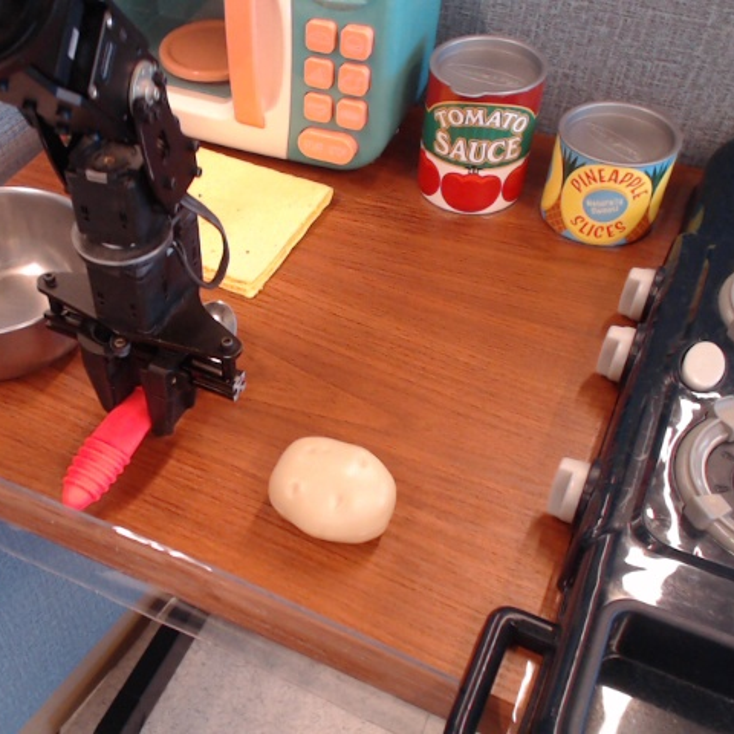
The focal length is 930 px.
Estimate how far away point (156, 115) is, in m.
0.324
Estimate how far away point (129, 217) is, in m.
0.348
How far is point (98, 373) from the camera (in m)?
0.422
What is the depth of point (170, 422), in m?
0.422
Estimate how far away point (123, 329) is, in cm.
39.3
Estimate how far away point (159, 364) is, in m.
0.399
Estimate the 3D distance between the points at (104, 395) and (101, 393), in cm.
0.2
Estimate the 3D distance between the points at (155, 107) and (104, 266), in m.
0.067
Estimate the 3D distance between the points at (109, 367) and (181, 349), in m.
0.041
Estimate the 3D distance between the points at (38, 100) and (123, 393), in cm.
17.7
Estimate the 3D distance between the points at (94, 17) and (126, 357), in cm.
16.9
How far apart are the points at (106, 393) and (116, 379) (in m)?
0.008
